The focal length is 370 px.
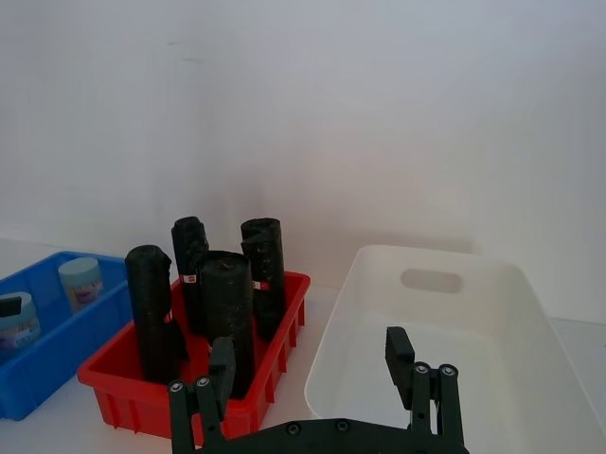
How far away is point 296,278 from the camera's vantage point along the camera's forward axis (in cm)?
51.4

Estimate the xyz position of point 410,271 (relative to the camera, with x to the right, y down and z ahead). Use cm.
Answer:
(14.5, 5.9, 49.5)

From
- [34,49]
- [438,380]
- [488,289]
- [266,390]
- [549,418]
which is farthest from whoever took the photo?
[34,49]

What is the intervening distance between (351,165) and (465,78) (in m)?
0.18

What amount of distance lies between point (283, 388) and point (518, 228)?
1.217ft

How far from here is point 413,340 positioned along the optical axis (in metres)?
0.48

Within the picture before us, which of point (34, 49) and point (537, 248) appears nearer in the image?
point (537, 248)

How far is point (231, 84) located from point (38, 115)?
1.249 feet

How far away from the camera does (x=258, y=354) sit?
467mm

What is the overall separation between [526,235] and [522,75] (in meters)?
0.21

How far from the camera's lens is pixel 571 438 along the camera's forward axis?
10.69 inches

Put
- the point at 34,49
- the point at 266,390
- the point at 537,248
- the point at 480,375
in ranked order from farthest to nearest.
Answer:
the point at 34,49
the point at 537,248
the point at 480,375
the point at 266,390

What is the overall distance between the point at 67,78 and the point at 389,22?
0.52 m

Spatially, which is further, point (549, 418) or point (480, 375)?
point (480, 375)

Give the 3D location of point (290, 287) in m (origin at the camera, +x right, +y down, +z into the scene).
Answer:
(-0.015, 0.082, 0.513)

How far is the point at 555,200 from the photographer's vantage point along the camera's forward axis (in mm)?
474

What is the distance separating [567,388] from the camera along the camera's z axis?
0.941 ft

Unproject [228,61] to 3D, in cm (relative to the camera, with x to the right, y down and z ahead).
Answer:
(-10.3, -23.7, 52.7)

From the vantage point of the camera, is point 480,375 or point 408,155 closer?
point 480,375

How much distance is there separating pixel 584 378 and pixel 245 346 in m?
0.39

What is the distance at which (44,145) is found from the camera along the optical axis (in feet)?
2.21

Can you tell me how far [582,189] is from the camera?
46.1 centimetres

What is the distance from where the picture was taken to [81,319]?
1.426 ft
